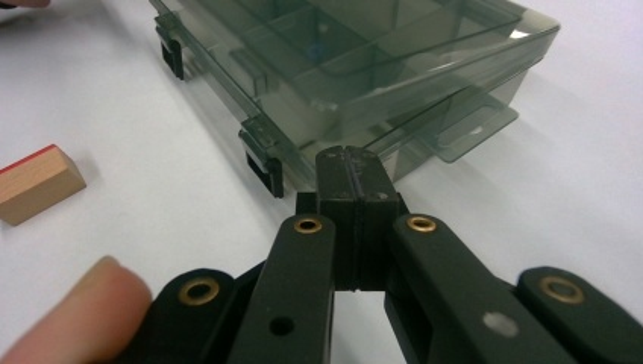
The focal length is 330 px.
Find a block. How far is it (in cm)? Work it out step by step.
Position in the image: (35, 184)
Edge pixels: (21, 160), (47, 207)
Size in pixels = sqrt((47 - 21)^2 + (207 - 160)^2) = 54 px
Physical size: about 2.6 cm
Depth = focal length * physical size / size in pixels = 330 * 2.6 / 54 = 15.9 cm
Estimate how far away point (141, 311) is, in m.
0.054
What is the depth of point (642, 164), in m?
0.155
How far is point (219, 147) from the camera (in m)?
0.177
